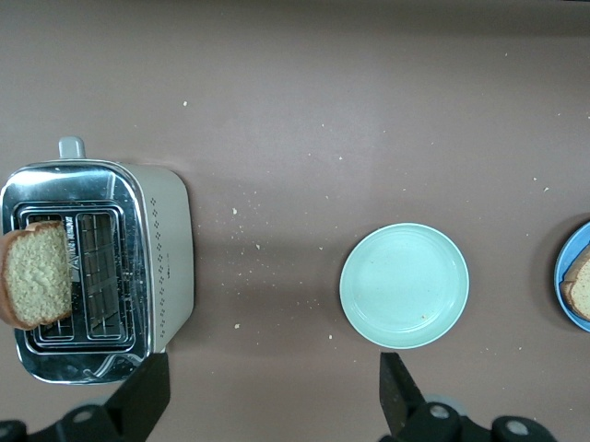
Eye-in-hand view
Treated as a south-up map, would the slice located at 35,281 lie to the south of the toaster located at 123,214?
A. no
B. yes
A.
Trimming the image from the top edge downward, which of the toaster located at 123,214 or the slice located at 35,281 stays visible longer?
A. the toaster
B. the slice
B.
